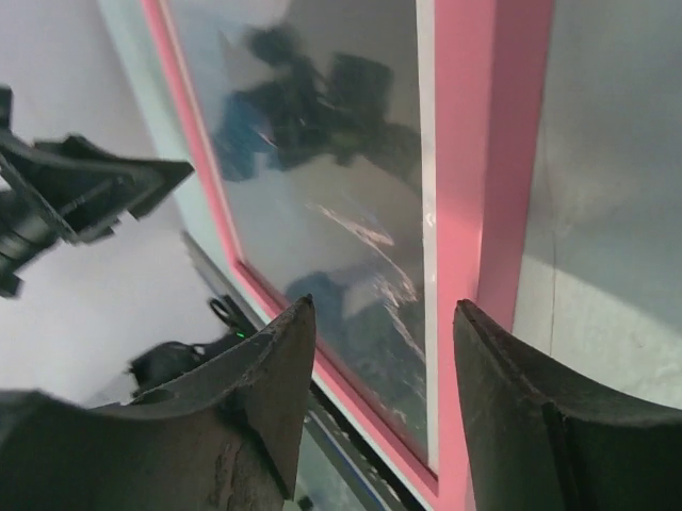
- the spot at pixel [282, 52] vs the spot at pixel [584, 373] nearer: spot at pixel [584, 373]
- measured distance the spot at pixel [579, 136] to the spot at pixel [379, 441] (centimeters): 26.6
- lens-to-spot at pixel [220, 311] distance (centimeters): 68.1
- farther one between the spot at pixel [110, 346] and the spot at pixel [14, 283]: spot at pixel [110, 346]
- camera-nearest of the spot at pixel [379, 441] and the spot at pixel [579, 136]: spot at pixel [579, 136]
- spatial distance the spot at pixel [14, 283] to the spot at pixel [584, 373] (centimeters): 48.4
